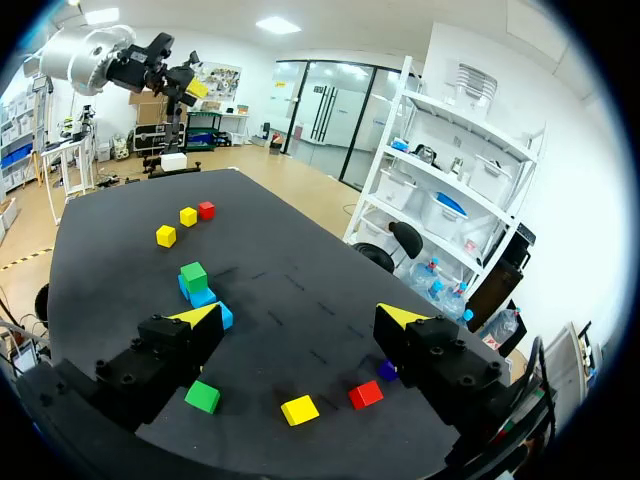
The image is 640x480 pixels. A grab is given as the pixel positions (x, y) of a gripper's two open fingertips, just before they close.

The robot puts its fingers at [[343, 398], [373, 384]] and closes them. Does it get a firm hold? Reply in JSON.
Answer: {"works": true}

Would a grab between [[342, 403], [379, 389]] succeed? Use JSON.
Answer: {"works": true}

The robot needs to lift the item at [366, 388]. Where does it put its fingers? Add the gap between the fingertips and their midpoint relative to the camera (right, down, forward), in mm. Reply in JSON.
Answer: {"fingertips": [[341, 399], [380, 401]], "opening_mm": 60, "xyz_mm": [75, 224, 208]}

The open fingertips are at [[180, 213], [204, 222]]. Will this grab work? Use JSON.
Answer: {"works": true}

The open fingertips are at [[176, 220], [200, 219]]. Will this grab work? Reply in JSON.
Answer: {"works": true}

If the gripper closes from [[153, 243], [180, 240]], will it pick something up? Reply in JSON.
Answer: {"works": true}

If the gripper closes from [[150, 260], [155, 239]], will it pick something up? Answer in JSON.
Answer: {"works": false, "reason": "slips"}

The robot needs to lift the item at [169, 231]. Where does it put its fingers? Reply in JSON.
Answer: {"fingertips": [[151, 238], [179, 245]]}

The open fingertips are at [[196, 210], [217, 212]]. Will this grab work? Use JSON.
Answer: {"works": true}

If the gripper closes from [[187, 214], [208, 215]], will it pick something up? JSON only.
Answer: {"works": false, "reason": "finger_hits_object"}

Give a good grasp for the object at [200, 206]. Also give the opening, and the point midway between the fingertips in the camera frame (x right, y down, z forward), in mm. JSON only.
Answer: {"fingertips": [[196, 208], [216, 218]], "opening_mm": 68, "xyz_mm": [-245, -48, 475]}

